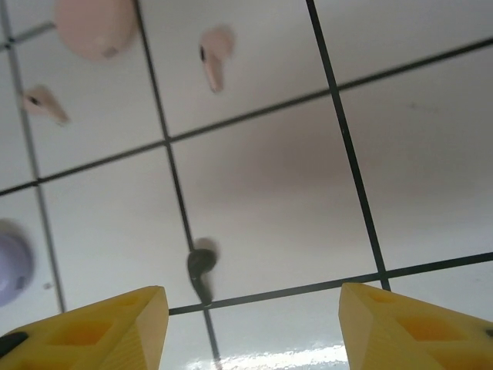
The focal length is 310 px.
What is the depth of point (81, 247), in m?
0.196
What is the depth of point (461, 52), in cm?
14.8
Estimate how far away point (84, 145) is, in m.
0.196
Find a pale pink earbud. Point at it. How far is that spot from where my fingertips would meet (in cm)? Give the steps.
Where the fingertips would meet: pixel (253, 300), depth: about 9.3 cm
Pale pink earbud: pixel (218, 40), depth: about 16.9 cm
Forward = object depth - fingertip depth = 16.9 - 9.3 = 7.6 cm
Right of the fingertips: about -1.8 cm
Down from the fingertips: about -11.7 cm
Straight-line distance = sqrt(forward^2 + right^2 + down^2) = sqrt(7.6^2 + (-1.8)^2 + (-11.7)^2) = 14.1 cm
